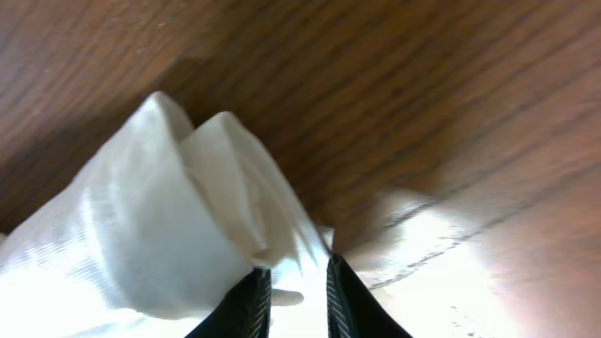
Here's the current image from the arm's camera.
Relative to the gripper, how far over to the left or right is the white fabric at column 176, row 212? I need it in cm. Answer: 2.9 cm left
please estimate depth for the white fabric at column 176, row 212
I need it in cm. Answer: 7.4 cm
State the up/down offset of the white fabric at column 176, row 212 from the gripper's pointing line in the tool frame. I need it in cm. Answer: 3.1 cm up
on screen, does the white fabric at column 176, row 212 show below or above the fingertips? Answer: above
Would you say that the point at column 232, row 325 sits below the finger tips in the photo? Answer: yes
